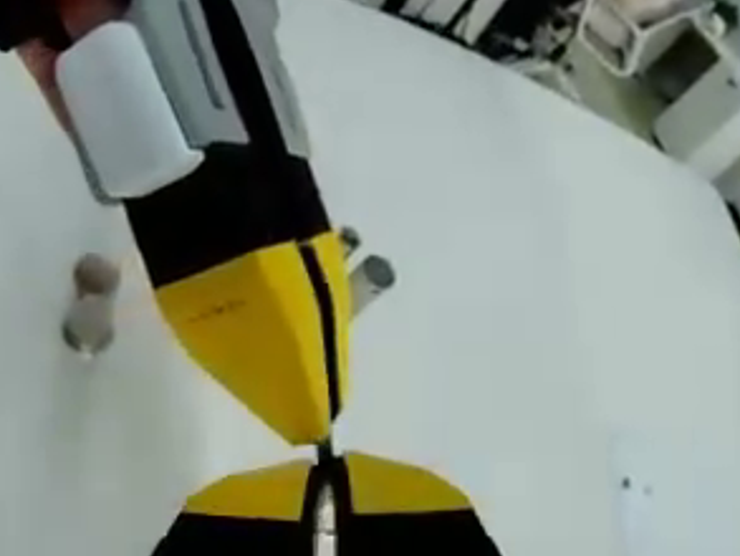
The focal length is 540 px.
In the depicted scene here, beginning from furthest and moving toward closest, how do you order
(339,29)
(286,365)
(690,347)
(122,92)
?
(690,347) > (339,29) > (286,365) > (122,92)

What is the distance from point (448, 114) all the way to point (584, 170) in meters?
0.203

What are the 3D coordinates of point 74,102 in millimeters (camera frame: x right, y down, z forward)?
(-53, -31, 83)

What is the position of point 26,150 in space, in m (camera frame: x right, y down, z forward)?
(-0.199, -0.071, 0.259)

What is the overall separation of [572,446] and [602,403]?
0.061 meters

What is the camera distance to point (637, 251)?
56.4cm

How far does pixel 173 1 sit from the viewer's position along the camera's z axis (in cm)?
8.9

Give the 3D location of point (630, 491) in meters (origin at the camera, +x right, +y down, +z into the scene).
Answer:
(0.214, 0.178, 0.377)

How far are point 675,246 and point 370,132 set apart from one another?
1.550 feet

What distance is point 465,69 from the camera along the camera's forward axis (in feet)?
1.820

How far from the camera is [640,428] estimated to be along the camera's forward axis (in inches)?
16.52

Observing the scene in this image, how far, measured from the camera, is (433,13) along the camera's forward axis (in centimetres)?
199.6

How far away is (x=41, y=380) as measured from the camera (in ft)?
0.703

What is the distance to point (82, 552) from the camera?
189 millimetres

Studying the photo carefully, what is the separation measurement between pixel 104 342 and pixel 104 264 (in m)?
0.058

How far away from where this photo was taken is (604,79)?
3.090 metres

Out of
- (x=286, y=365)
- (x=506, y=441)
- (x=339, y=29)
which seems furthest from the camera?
(x=339, y=29)

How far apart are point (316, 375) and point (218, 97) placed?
60 mm

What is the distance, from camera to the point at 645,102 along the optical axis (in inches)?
132.47

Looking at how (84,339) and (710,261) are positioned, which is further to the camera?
(710,261)

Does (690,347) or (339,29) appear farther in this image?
(690,347)

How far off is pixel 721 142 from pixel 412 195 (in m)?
3.234

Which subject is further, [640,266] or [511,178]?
[640,266]
